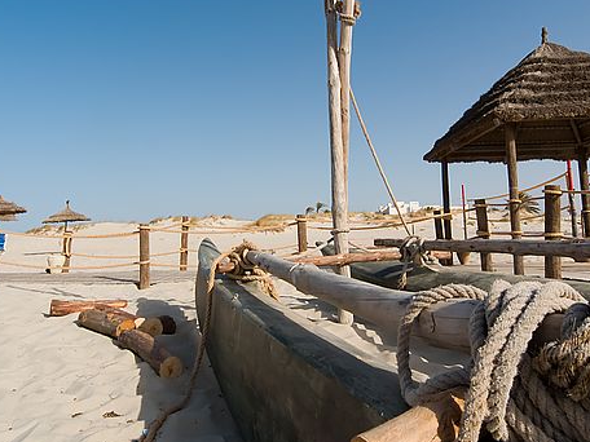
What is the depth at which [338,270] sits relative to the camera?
4765mm

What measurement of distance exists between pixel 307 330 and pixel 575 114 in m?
5.88

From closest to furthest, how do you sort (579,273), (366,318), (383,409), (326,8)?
(383,409) < (366,318) < (326,8) < (579,273)

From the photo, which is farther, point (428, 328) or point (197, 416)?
point (197, 416)

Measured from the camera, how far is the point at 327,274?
7.21ft

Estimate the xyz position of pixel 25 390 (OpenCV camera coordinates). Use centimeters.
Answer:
(-175, 110, 332)

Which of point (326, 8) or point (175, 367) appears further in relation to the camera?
point (326, 8)

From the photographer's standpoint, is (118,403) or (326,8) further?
(326,8)

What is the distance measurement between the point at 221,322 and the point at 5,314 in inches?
137

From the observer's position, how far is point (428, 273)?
15.0ft

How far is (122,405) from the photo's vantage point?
9.95 ft

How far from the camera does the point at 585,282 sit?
10.7ft

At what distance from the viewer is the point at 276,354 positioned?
75.7 inches

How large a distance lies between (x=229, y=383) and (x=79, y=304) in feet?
10.3

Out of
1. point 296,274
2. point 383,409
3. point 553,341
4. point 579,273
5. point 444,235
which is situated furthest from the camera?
point 444,235

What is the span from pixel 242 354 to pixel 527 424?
1804 mm

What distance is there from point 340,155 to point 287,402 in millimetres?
3139

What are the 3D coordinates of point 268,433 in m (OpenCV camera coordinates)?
(-0.09, 0.87, 1.99)

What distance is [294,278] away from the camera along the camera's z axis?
8.55ft

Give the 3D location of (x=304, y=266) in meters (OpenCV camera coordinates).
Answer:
(0.07, 0.24, 2.49)

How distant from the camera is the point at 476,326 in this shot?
0.88m

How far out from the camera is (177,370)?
3418 millimetres

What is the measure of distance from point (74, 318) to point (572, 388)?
5.14 metres
